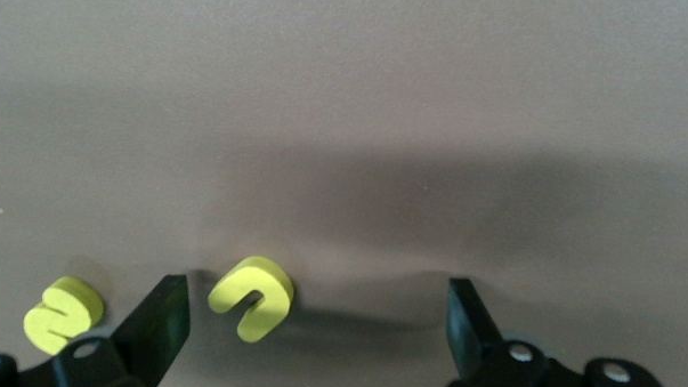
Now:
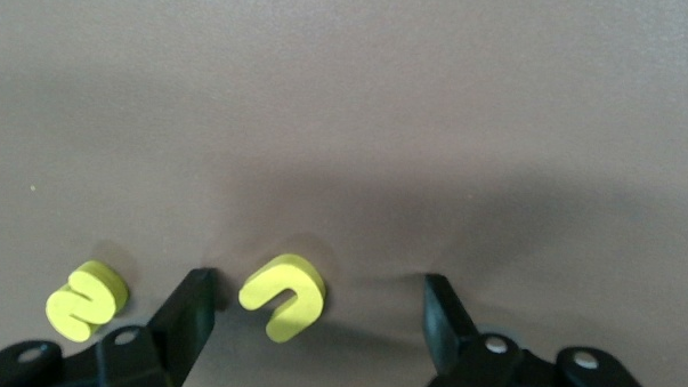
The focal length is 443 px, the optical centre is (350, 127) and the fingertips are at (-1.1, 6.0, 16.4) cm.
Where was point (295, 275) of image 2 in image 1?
[261, 277]
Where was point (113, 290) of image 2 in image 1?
[87, 304]
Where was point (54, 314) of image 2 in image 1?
[32, 331]
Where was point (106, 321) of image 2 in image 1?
[80, 333]
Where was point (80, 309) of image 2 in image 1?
[56, 325]
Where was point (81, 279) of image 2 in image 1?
[54, 295]
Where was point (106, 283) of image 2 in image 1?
[80, 298]
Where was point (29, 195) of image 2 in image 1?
out of view
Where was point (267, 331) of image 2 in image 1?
[238, 332]
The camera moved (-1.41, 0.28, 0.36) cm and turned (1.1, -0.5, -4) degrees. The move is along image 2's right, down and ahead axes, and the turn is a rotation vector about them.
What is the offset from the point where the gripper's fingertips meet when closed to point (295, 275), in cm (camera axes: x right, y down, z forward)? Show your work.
Same point in image 1: (261, 277)
Lens distortion: small
With the camera's turn undone = (261, 277) rotated by (-1.1, 0.5, 4) degrees = (254, 280)
Disparity in x = 254 - 295 = -41 px
Pixels from centre = 254 - 350 = -96 px
Depth = (focal length * move right - pixels from centre * move ahead) / disparity = (443 * (-1.41) - (-96) * 0.36) / (-41) = (-624.63 - (-34.56)) / (-41) = -590.07 / (-41) = 14.4 cm
Right of the camera = (x - centre x) * depth / focal length = (295 - 350) * 14.4 / 443 = -1.8 cm
Down from the camera = (y - centre y) * depth / focal length = (275 - 127) * 14.4 / 443 = 4.8 cm
Offset = (right, down, depth) - fingertips = (-1.8, 4.8, 14.4) - (-1.1, 6.0, 16.4) = (-0.7, -1.2, -2.0) cm
Would the fingertips close on that exact spot? maybe
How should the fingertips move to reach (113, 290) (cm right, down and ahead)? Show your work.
Same point in image 1: (87, 304)
Lens distortion: small
With the camera's turn undone = (87, 304) rotated by (-1.1, 0.5, 4) degrees = (78, 294)
Disparity in x = 78 - 113 = -35 px
Pixels from centre = 78 - 350 = -272 px
Depth = (focal length * move right - pixels from centre * move ahead) / disparity = (443 * (-1.41) - (-272) * 0.36) / (-35) = (-624.63 - (-97.92)) / (-35) = -526.71 / (-35) = 15.0 cm
Right of the camera = (x - centre x) * depth / focal length = (113 - 350) * 15.0 / 443 = -8.0 cm
Down from the camera = (y - centre y) * depth / focal length = (290 - 127) * 15.0 / 443 = 5.5 cm
Offset = (right, down, depth) - fingertips = (-8.0, 5.5, 15.0) - (-1.1, 6.0, 16.4) = (-6.9, -0.5, -1.4) cm
Would the fingertips close on that exact spot? no
